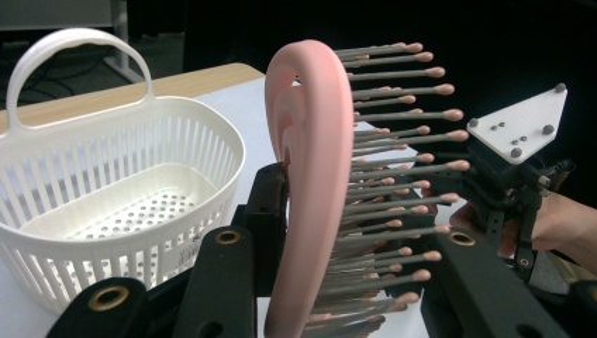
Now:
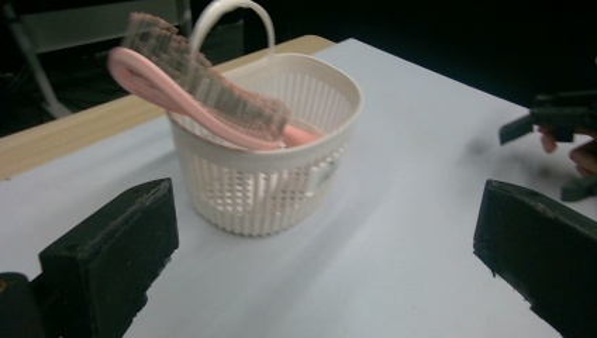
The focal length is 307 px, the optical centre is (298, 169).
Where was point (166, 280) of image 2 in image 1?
out of view
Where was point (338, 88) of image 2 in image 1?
[228, 140]
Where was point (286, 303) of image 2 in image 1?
out of view
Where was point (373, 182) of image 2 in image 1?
hidden
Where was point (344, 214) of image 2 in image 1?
hidden
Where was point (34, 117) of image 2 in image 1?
out of view
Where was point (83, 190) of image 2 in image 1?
out of view
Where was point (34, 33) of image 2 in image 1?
out of view
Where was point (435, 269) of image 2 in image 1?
out of view
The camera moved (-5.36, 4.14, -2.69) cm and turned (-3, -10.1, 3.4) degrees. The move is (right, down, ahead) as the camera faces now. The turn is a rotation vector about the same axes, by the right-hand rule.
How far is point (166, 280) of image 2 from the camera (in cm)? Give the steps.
In image 1: out of view, so can't triangulate
Estimated depth ≈ 22.8 cm
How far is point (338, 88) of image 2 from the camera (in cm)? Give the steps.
In image 1: (228, 140)
Lens distortion: small
Without the rotation = (228, 140) rotated by (3, 10.1, -3.4) degrees = (281, 127)
Shift in x = 281 − 338 = -57 px
Pixels from centre = 281 − 298 = -17 px
Depth = (focal length × move right − pixels from centre × move ahead) / shift = (307 × (-5.36) − (-17) × (-2.69)) / (-57) = (-1645.52 − 45.73) / (-57) = -1691.25 / (-57) = 29.7 cm
